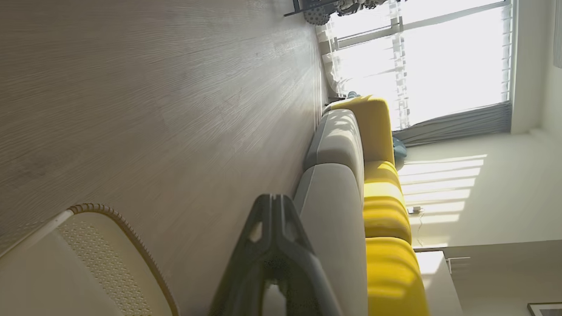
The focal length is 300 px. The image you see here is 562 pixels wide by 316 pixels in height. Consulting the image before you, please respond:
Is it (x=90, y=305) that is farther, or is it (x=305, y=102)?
(x=305, y=102)

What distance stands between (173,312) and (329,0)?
127.68 inches

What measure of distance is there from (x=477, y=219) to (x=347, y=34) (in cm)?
252.7

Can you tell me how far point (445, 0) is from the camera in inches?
133.31

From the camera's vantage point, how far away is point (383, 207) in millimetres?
2304

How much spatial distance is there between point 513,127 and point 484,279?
2.40 m

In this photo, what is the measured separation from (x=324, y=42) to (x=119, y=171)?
3.56 metres

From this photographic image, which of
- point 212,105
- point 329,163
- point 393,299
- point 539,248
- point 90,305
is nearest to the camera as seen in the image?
point 90,305

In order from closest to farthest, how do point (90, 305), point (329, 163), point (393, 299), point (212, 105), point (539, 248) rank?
point (90, 305) → point (212, 105) → point (393, 299) → point (329, 163) → point (539, 248)

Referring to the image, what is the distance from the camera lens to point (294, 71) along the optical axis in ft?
7.43

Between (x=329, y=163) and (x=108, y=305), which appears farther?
(x=329, y=163)

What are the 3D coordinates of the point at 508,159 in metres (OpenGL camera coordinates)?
(2.535, -0.012, -3.236)

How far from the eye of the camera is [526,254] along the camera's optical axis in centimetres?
221.6

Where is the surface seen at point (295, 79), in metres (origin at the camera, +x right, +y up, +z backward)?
(0.109, 0.592, -2.261)

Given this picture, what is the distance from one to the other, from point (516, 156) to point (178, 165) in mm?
3840

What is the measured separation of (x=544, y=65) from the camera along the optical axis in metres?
3.40

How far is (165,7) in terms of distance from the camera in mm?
847

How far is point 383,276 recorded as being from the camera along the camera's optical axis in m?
1.70

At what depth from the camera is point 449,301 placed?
1.83 m

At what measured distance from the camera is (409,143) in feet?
13.27

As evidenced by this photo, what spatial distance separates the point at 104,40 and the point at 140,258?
47.1 centimetres

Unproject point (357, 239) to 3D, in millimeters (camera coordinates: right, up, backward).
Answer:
(358, -385, -1375)

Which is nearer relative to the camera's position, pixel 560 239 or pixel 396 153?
pixel 560 239
